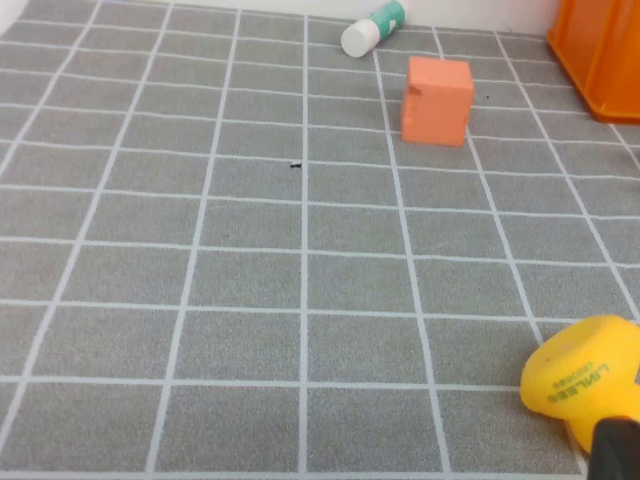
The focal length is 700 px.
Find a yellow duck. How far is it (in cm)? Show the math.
Location: (585, 377)
Opposite edges: (528, 408), (639, 366)
Apparent span = sqrt((639 - 528)^2 + (408 - 366)^2) = 119 px
True span: about 4.1 cm
Depth = focal length * true span / apparent span = 700 * 4.1 / 119 = 24.1 cm
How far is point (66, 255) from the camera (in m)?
0.310
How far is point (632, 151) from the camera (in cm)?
43.4
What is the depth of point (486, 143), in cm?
42.6
